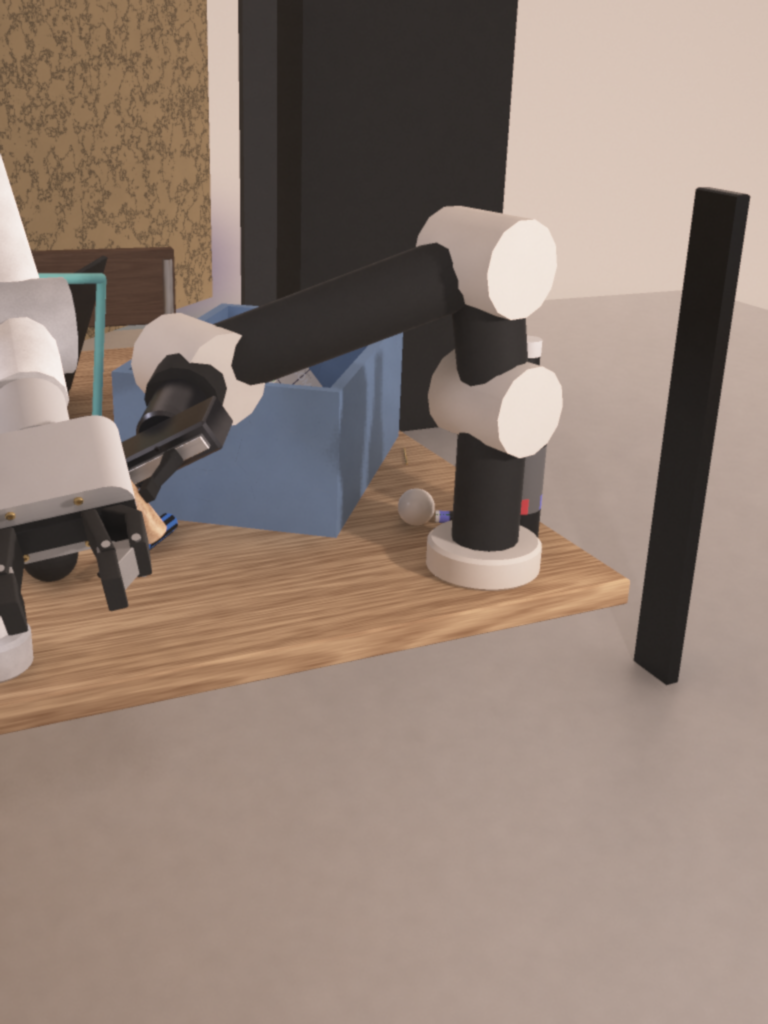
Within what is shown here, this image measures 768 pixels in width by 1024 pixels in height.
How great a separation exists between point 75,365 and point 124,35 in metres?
5.33

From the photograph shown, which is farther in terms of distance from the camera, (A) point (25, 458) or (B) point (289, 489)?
(B) point (289, 489)

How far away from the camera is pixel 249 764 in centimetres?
240.9

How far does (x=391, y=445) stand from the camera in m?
1.61

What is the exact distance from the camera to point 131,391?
130.1cm

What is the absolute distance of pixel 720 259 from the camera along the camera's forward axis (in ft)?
7.90

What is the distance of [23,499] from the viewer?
58.8 centimetres

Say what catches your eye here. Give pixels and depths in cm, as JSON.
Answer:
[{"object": "ball", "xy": [416, 506], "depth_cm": 133.3}]

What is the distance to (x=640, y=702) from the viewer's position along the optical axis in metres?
2.69

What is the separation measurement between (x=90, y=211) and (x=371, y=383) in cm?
445.9

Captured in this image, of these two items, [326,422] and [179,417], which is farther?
[326,422]

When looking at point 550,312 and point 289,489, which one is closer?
point 289,489

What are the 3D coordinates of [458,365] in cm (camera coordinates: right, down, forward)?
(7.4, -14.5, 115.7)

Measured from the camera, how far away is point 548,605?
3.950 ft

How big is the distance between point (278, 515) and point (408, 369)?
3.13m

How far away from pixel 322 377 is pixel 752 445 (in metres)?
3.21

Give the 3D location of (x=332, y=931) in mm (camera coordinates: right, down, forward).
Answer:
(-87, 707, 1969)

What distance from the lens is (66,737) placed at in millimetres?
2477
